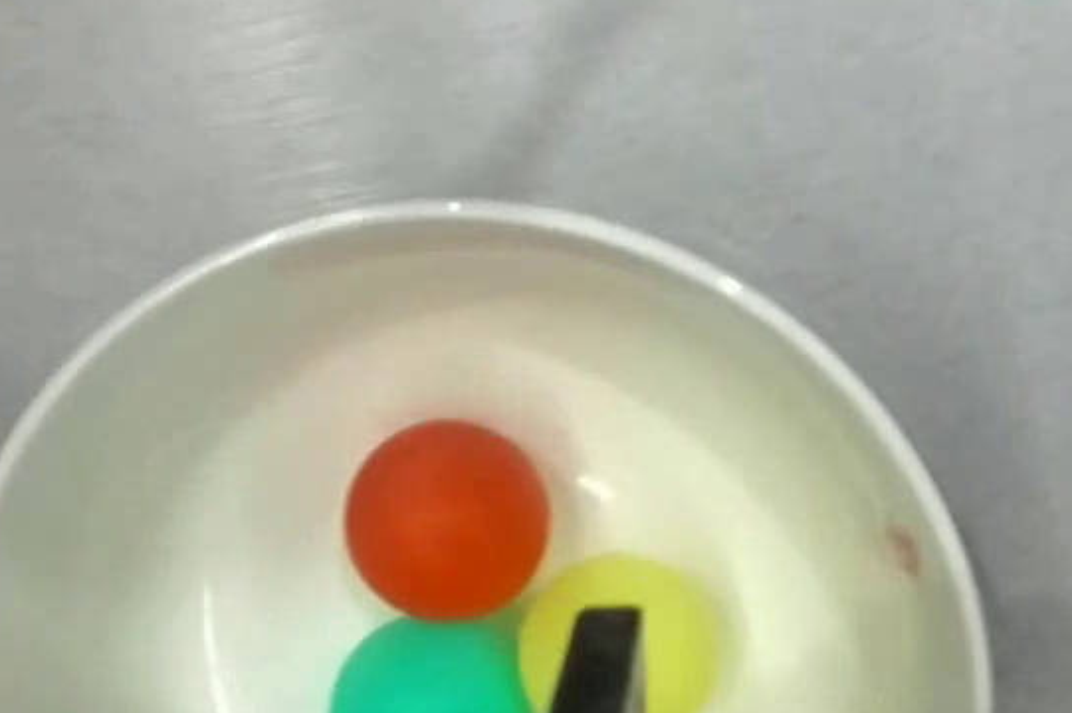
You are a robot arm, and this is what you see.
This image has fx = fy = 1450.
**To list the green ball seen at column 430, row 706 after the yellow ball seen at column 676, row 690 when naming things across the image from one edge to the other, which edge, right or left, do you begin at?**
Right.

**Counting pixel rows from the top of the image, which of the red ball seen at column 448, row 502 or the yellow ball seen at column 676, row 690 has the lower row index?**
The red ball.

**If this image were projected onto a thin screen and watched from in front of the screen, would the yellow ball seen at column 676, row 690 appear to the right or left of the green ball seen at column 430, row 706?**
Right.

